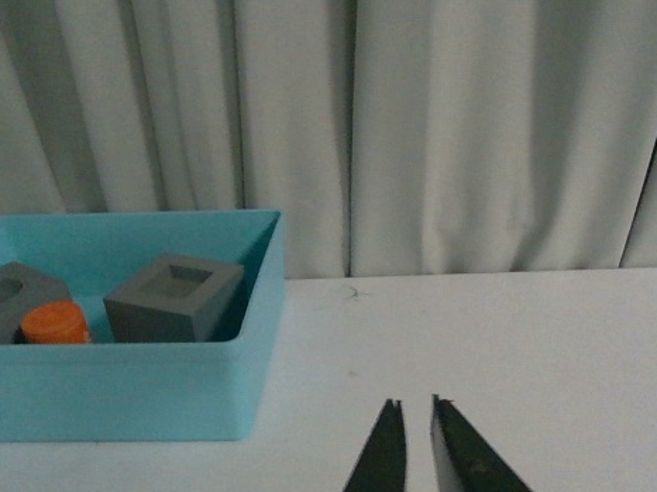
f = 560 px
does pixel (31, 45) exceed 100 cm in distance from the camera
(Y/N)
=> N
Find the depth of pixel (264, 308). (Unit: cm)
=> ~49.2 cm
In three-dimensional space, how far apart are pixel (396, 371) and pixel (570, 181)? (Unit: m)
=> ~0.287 m
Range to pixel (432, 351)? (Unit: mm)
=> ~540 mm
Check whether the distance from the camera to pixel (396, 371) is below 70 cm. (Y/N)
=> Y
